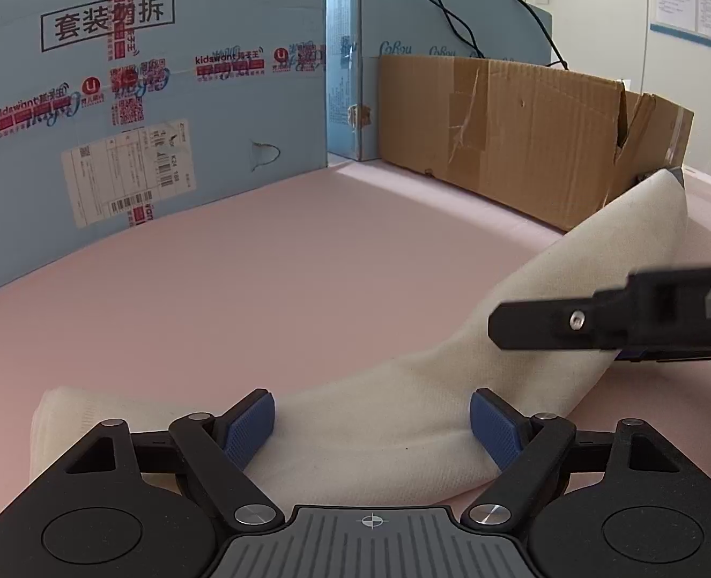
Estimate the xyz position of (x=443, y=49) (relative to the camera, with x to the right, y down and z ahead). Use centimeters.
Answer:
(12.2, -34.8, 49.5)

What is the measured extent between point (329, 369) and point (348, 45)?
42.3 centimetres

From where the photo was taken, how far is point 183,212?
37.1cm

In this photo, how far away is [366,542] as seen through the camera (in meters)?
0.05

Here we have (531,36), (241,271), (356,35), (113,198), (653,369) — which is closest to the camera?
(653,369)

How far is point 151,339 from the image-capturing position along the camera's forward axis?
20.8 cm

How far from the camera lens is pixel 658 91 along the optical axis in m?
1.32

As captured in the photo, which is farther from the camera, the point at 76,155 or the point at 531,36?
the point at 531,36

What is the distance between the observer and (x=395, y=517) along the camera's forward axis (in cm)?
5.9

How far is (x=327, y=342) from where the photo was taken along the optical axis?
206 millimetres

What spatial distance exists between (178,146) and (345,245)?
20.3 cm

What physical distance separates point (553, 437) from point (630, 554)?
0.139ft

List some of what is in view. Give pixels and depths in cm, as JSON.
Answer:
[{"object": "brown cardboard box", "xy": [524, 139], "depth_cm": 31.8}, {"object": "tall blue printed cardboard panel", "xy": [132, 118], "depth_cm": 30.4}, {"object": "cream shopping bag", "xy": [481, 375], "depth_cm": 15.4}, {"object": "pink table", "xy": [266, 279], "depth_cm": 26.1}]

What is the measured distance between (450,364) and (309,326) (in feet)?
0.29

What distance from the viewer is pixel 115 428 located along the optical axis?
8.4 cm

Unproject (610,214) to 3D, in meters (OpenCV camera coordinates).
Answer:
(0.121, -0.037, 0.161)

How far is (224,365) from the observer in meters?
0.19
